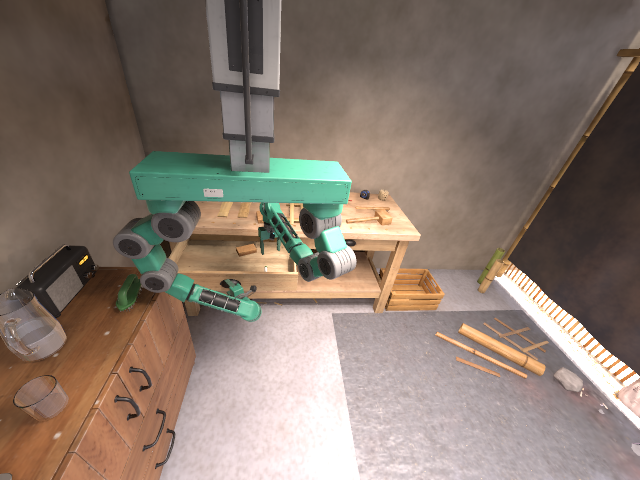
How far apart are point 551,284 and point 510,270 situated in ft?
2.532

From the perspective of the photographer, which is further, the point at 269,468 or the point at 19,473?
the point at 269,468

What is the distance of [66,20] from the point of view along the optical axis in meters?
1.125

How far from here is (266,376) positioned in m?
1.643

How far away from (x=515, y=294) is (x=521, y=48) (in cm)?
209.3

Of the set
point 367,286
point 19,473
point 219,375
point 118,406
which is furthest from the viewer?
point 367,286

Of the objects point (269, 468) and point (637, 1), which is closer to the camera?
point (269, 468)

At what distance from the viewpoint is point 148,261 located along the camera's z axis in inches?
34.60

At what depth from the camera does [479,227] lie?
2.514 metres

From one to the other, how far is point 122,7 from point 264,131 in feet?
4.882

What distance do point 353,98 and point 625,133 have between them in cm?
183.5

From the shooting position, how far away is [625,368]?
1880mm

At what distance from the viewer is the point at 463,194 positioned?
2.281 meters

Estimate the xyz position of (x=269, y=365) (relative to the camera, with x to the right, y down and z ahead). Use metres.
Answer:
(-0.331, 0.822, 1.703)

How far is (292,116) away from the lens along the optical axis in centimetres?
177.3

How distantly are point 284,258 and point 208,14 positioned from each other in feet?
3.948

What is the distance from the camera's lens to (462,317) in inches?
88.39

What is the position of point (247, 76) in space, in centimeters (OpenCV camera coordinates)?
(-16.0, -36.0, 57.2)

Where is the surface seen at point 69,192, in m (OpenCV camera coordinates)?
(-1.127, -0.214, 1.170)

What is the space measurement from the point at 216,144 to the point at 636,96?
2.786 m

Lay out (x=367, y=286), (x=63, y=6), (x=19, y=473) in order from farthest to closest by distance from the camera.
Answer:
(x=367, y=286)
(x=63, y=6)
(x=19, y=473)

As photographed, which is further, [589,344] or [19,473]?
[589,344]

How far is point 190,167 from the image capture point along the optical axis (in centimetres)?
72.0
